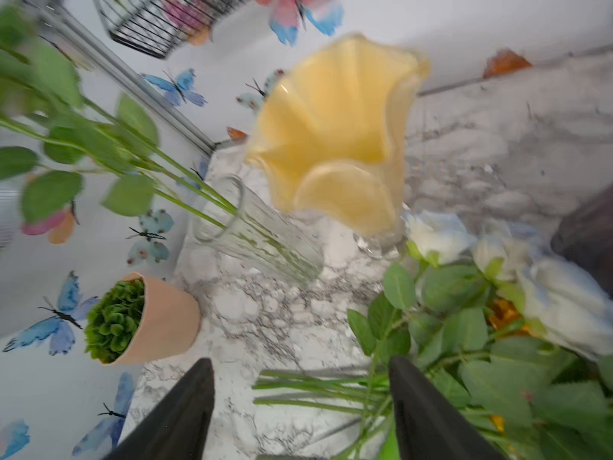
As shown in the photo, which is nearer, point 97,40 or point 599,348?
point 599,348

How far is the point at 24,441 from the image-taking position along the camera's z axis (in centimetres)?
41.4

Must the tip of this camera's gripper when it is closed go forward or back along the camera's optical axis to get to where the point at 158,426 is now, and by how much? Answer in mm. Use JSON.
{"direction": "back", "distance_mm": 31}

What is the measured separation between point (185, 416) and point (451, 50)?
49.3 centimetres

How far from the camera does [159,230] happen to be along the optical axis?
2.012 ft

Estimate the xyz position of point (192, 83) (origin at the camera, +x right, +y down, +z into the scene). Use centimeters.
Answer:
(-24.3, -29.0, 53.4)

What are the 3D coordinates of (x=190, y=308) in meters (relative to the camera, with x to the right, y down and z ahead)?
(-0.212, 0.134, 0.461)

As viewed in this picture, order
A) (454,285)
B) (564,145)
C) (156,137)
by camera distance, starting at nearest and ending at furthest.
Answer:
(156,137) < (454,285) < (564,145)

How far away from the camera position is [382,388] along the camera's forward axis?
0.299m

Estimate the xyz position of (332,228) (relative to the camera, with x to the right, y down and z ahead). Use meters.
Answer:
(0.041, -0.002, 0.420)

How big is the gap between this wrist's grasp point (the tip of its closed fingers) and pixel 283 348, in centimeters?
31.1

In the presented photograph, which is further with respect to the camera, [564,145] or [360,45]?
[564,145]

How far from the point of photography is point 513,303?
242 millimetres

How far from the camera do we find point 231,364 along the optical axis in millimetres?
415

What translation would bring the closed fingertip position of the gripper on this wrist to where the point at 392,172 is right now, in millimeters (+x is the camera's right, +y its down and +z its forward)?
(64, -88, 89)

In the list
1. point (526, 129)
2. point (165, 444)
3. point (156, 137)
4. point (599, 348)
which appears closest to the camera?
point (165, 444)

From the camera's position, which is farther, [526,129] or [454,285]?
[526,129]

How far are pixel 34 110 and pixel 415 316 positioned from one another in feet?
1.321

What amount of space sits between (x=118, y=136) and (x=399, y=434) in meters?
0.279

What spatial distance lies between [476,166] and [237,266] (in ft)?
1.339

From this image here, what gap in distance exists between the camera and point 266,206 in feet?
0.960

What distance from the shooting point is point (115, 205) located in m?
0.200

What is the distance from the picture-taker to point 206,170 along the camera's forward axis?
695 millimetres

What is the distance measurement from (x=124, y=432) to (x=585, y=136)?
81.7 centimetres

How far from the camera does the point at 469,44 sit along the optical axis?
372 mm

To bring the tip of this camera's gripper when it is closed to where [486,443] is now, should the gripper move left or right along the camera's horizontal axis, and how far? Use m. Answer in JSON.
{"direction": "right", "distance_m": 0.046}

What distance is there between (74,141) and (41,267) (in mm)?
384
